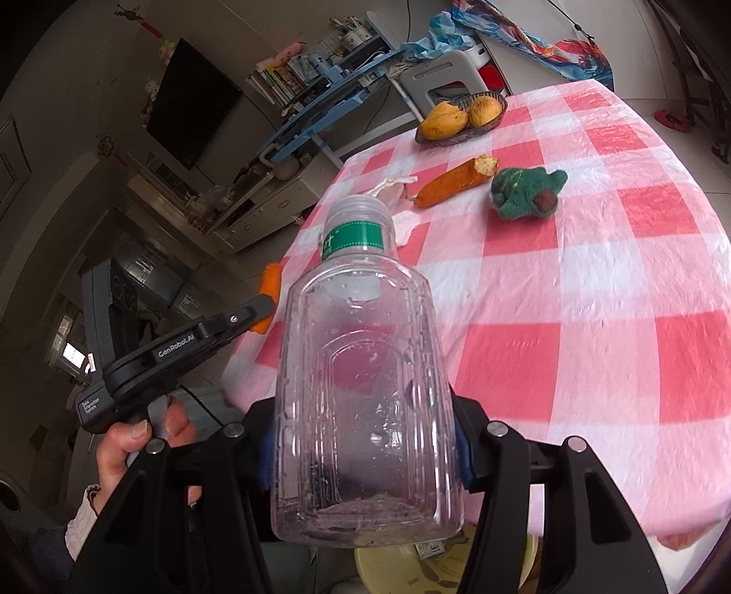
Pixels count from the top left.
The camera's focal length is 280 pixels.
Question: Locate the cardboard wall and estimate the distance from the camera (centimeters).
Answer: Can't see any cardboard wall

Question: Find the green knitted toy and give the pixel.
Answer: <526, 192>

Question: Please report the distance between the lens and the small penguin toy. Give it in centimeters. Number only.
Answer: Not in the image

